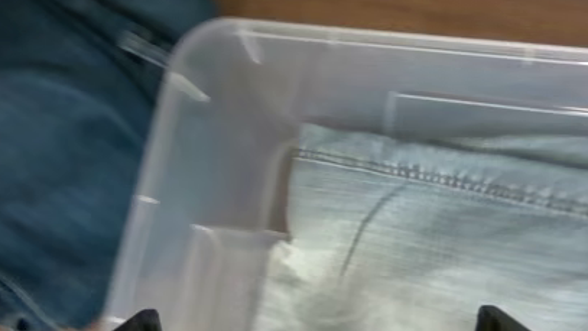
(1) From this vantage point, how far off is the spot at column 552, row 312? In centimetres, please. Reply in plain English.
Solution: The spot at column 552, row 312 is at a depth of 26.6 cm.
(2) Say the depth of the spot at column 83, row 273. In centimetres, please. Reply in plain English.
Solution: From the lens, the spot at column 83, row 273 is about 29.5 cm away.
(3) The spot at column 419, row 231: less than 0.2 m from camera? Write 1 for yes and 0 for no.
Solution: 0
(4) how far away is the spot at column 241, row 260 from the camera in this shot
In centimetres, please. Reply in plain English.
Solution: The camera sees the spot at column 241, row 260 at a depth of 31.8 cm.
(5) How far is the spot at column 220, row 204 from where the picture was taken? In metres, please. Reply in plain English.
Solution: The depth of the spot at column 220, row 204 is 0.312 m.
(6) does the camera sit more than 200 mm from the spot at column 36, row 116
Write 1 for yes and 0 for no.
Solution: 1
